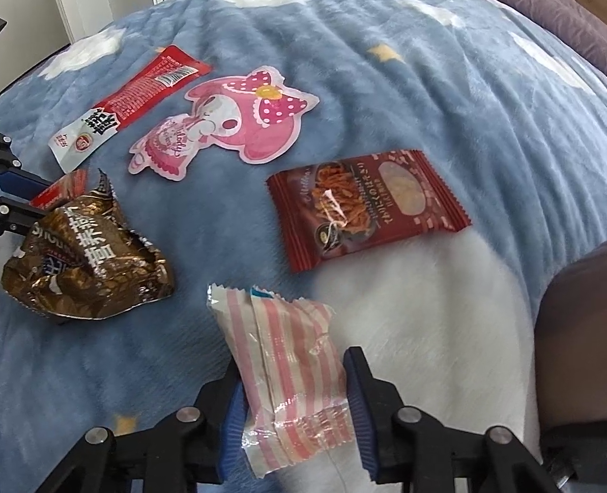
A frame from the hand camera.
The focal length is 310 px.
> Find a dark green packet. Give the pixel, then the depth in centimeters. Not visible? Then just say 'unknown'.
unknown
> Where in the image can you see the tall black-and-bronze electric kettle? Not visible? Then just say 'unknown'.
unknown
> Please tell me the depth of the striped packet as seen from the camera. Answer in centimeters. Not visible? Then just say 'unknown'.
10
